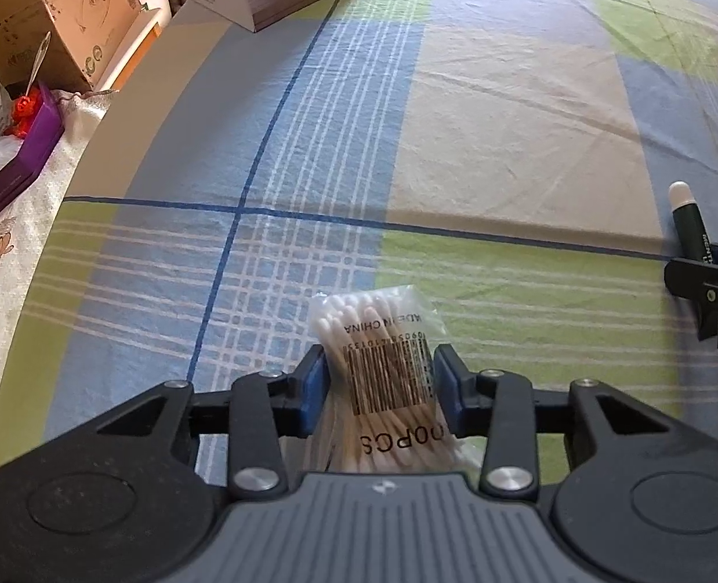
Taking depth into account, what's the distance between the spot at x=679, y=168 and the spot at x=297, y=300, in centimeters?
23.1 centimeters.
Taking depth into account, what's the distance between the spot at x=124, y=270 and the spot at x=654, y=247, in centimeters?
27.0 centimeters.
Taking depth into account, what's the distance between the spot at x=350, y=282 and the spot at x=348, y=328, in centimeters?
4.6 centimeters.
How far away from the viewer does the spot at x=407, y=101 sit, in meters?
0.228 meters.
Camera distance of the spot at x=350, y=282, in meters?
0.188 meters.
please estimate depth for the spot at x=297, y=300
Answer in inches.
7.3 inches.
